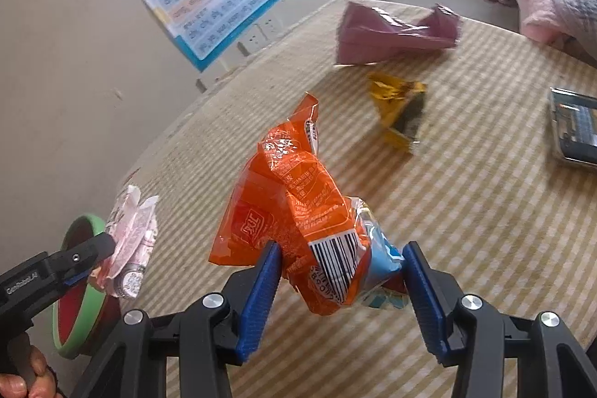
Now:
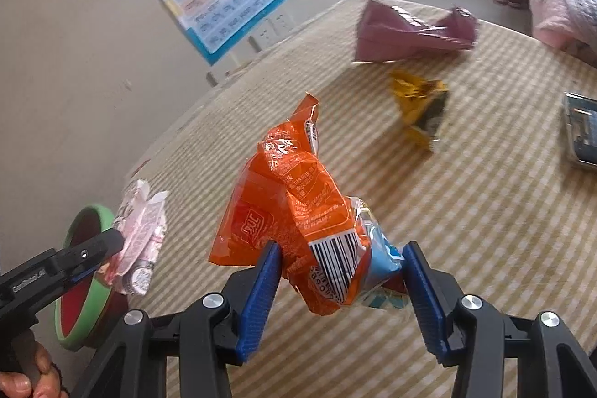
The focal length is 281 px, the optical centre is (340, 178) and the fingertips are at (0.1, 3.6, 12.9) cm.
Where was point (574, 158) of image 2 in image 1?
[560, 155]
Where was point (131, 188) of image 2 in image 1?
[122, 194]
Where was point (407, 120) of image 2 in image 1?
[385, 122]
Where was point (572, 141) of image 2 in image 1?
[558, 138]
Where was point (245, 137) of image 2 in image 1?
[229, 144]
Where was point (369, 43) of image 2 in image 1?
[350, 45]
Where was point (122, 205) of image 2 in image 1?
[113, 210]
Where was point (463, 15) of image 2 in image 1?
[444, 14]
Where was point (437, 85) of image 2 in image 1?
[414, 86]
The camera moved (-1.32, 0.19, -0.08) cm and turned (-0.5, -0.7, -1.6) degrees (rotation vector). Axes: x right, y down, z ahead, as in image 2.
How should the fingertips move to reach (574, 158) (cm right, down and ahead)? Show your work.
In image 1: (560, 155)
Lens distortion: too large to triangulate
Depth ≈ 14.6 cm
Right of the camera ≈ 16.5 cm
Down from the camera ≈ -1.4 cm
From the fingertips = (right, down, depth) - fingertips = (16.5, -1.4, 14.6) - (0.1, 3.6, 12.9) = (16.4, -5.0, 1.7) cm
If I closed now, would that point be between the fingertips? no
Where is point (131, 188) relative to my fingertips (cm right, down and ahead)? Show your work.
In image 1: (122, 194)
Lens distortion: too large to triangulate
Depth ≈ 19.4 cm
Right of the camera ≈ -18.1 cm
Down from the camera ≈ 0.8 cm
From the fingertips = (right, down, depth) - fingertips = (-18.1, 0.8, 19.4) - (0.1, 3.6, 12.9) = (-18.2, -2.8, 6.5) cm
If I closed now, would that point be between the fingertips? no
